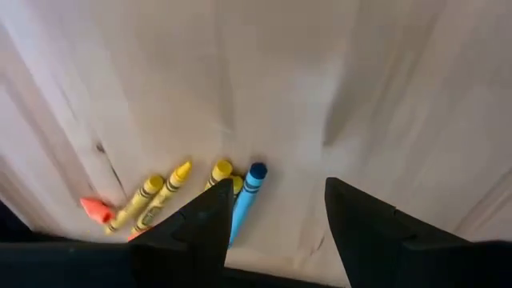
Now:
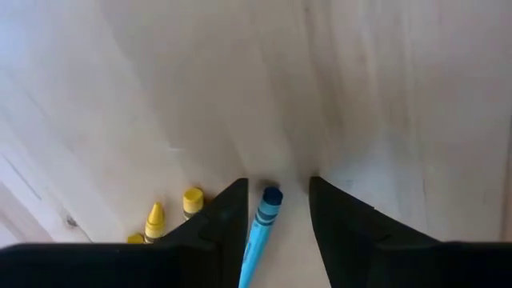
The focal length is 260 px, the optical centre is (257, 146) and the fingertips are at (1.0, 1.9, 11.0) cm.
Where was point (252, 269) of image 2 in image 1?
[240, 222]
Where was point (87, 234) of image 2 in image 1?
[111, 163]
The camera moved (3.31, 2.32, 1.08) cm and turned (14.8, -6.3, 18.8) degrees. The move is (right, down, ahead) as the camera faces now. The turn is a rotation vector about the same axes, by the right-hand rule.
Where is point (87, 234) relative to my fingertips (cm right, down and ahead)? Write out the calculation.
Match in image 1: (111, 163)
Lens distortion: small
With the camera's turn undone = (111, 163) rotated by (-14.8, 6.3, -18.8) degrees = (161, 273)
Parallax in x = 161 − 87 = 74 px
Pixels from centre = 161 − 257 = -96 px
Depth = (focal length × move right − pixels from centre × move ahead) ÷ parallax = (260 × 3.31 − (-96) × 1.08) ÷ 74 = (860.6 − (-103.68)) ÷ 74 = 964.28 ÷ 74 = 13.0 cm
Right of the camera = (x − centre x) × depth ÷ focal length = (87 − 257) × 13.0 ÷ 260 = -8.5 cm
Down from the camera = (y − centre y) × depth ÷ focal length = (234 − 146) × 13.0 ÷ 260 = 4.4 cm
Offset = (right, down, depth) − fingertips = (-8.5, 4.4, 13.0) − (1.0, 1.9, 11.0) = (-9.5, 2.5, 2.0) cm
Between the fingers? no
